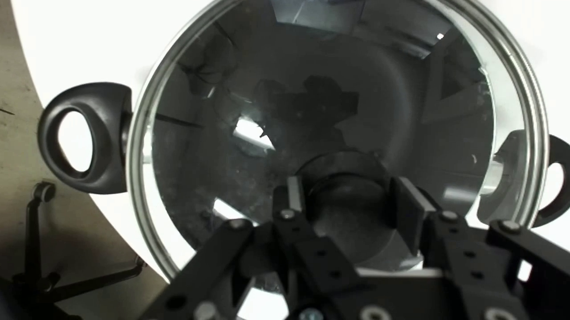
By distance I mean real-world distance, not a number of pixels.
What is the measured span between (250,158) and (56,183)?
126.1 centimetres

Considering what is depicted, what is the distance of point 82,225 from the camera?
1244 millimetres

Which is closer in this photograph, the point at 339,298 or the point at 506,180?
the point at 339,298

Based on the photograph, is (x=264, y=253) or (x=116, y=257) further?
(x=116, y=257)

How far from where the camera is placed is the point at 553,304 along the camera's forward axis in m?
0.102

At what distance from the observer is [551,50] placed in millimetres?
314

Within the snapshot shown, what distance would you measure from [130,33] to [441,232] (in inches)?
12.14

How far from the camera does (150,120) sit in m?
0.207

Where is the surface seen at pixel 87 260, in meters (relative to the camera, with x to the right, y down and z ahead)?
(-0.790, 0.398, 1.302)

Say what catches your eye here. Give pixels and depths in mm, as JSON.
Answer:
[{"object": "knob", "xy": [348, 218], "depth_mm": 157}]

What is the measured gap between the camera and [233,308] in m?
0.105

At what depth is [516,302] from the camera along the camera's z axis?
0.077m

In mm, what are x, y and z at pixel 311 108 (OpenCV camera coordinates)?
(16, -33, 208)

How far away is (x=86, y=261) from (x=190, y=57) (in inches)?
55.20

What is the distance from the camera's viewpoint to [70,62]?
31.0 centimetres

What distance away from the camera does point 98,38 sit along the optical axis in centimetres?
30.3

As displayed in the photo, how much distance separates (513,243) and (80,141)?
14.85 inches
